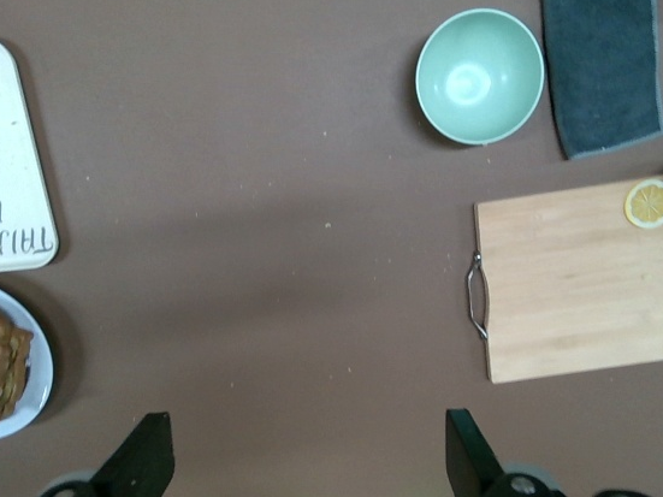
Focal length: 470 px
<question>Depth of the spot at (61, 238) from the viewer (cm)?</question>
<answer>57.7</answer>
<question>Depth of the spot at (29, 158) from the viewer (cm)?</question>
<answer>55.2</answer>
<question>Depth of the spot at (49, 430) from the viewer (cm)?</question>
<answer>63.7</answer>
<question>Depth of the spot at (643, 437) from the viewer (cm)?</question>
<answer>62.1</answer>
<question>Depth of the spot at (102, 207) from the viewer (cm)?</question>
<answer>56.7</answer>
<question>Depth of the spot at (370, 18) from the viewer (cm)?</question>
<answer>51.4</answer>
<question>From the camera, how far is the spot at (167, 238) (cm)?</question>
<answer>57.4</answer>
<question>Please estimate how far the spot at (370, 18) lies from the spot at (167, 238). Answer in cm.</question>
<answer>35.0</answer>
